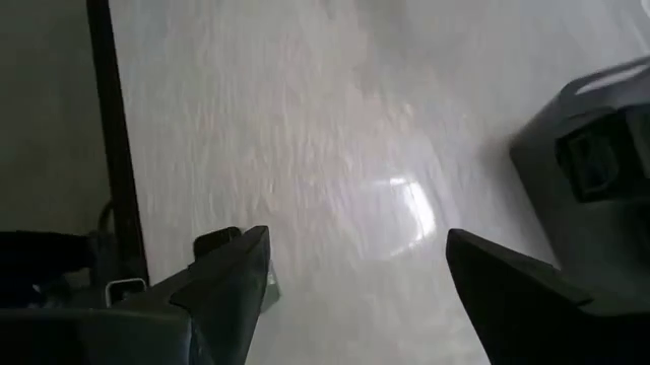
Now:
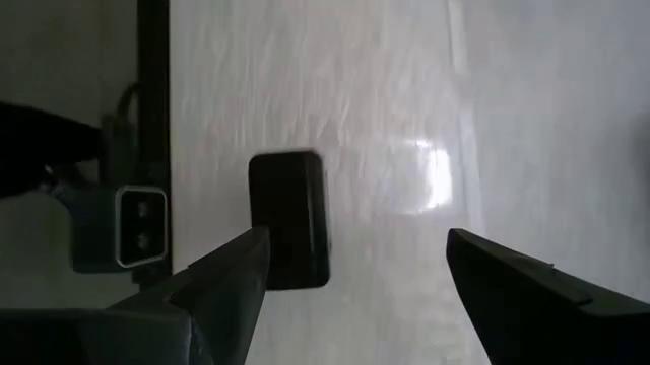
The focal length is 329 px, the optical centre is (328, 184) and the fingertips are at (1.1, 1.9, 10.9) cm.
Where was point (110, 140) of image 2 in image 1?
[96, 250]
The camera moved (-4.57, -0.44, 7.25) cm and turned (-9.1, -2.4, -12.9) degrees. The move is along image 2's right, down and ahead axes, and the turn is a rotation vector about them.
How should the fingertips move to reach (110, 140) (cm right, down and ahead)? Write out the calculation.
Match in image 1: (96, 250)
Lens distortion: small
With the camera's turn undone = (96, 250) rotated by (9.1, 2.4, 12.9) degrees = (115, 146)
Shift in y = 146 - 140 = 6 px, too small to triangulate
Depth by eye: about 19.0 cm
Right of the camera: about -12.8 cm
Down from the camera: about -2.6 cm
From the fingertips = (right, down, depth) - fingertips = (-12.8, -2.6, 19.0) - (1.1, 1.9, 10.9) = (-13.9, -4.5, 8.1) cm
Would the fingertips close on that exact spot? no
